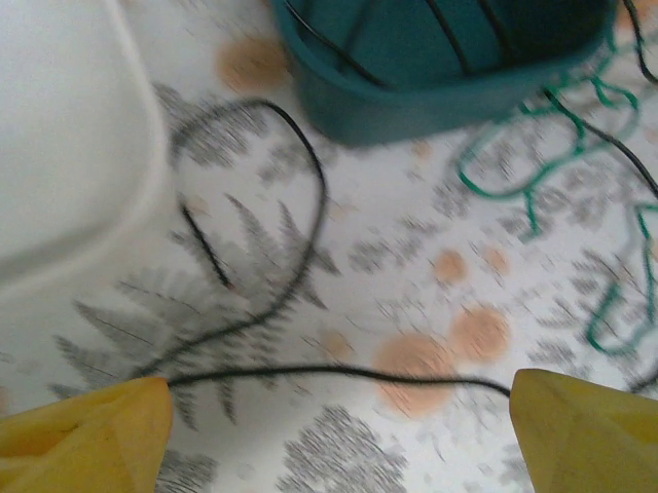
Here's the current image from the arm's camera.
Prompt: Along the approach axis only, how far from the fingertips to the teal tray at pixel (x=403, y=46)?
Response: Around 20.5 centimeters forward.

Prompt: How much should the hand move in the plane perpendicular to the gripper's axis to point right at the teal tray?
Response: It needs 4.1 centimeters right and 7.6 centimeters up.

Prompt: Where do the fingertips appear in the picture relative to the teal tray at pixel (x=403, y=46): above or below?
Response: In the picture, the fingertips are below the teal tray at pixel (x=403, y=46).

